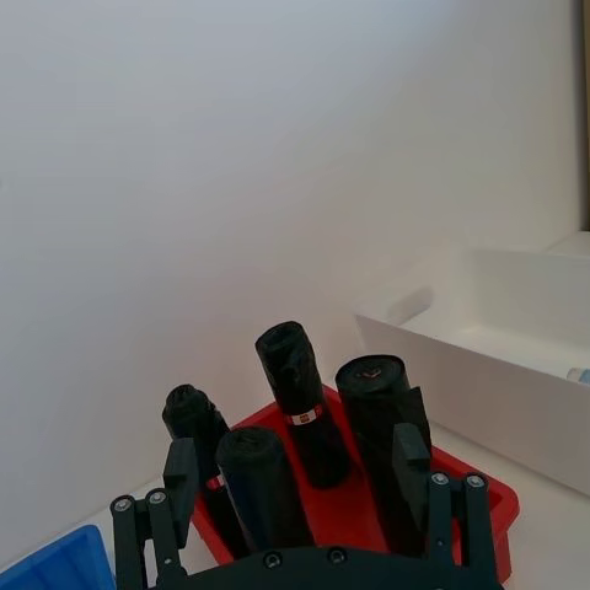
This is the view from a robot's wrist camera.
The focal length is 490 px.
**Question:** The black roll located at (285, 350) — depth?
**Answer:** 392 mm

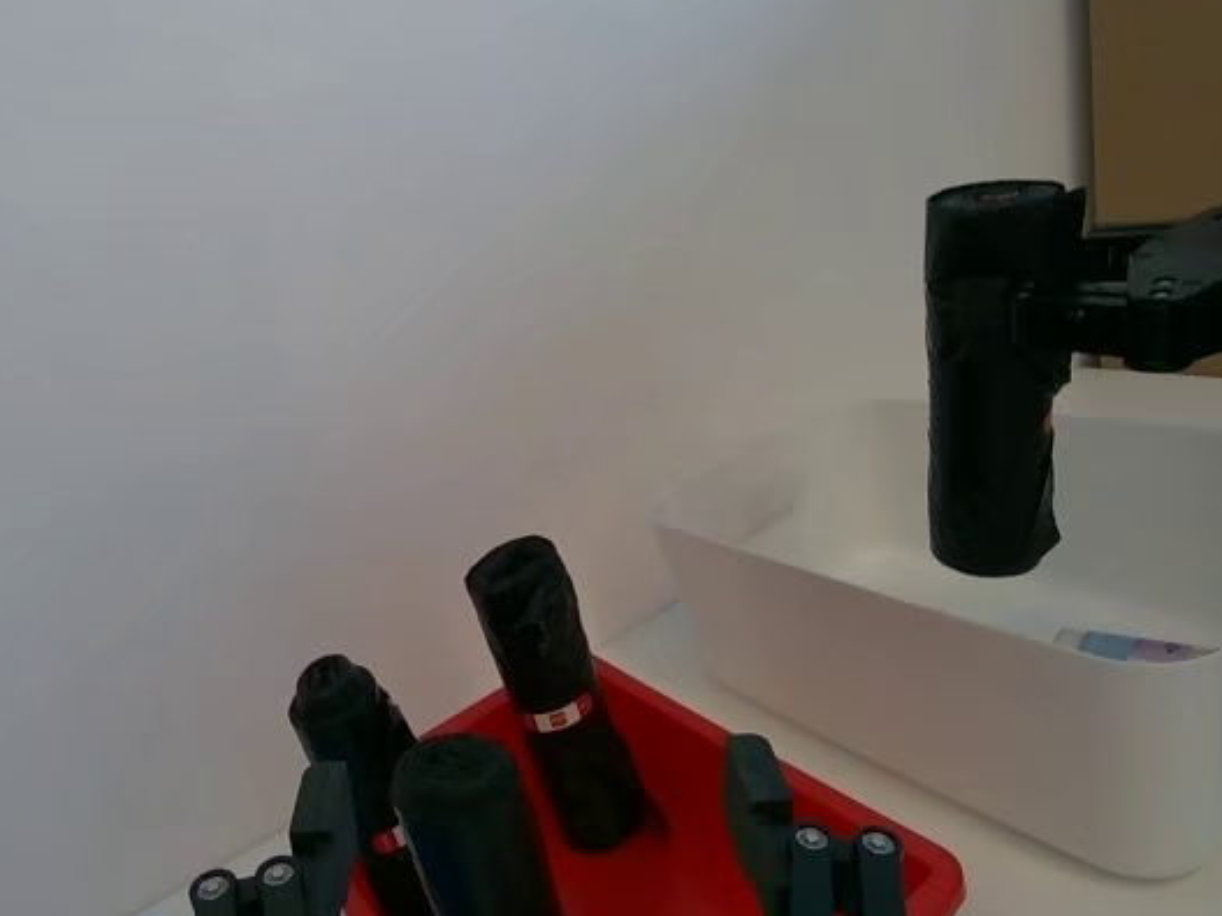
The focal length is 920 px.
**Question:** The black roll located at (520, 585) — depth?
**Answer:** 392 mm

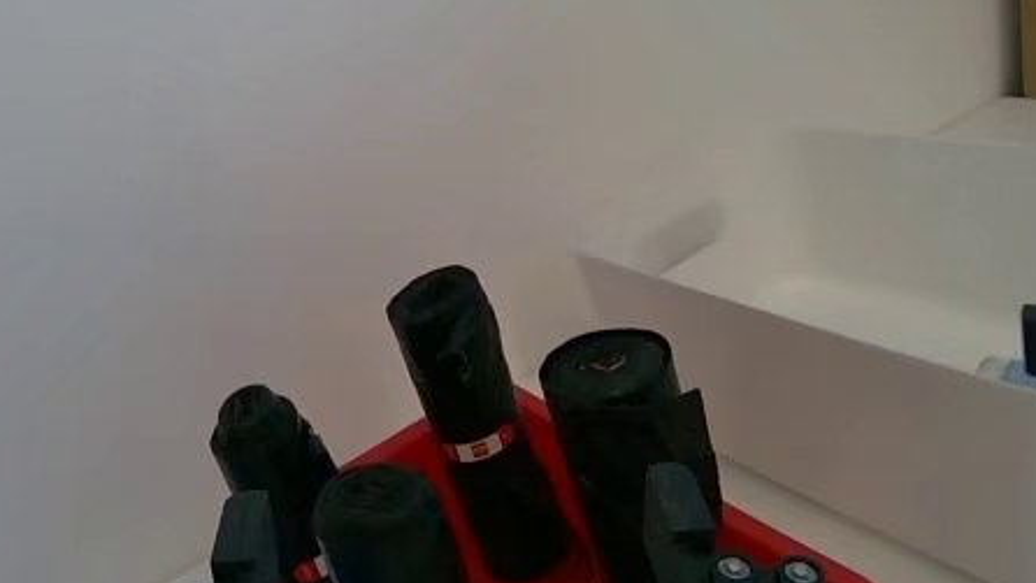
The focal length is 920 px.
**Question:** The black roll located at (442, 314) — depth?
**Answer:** 391 mm

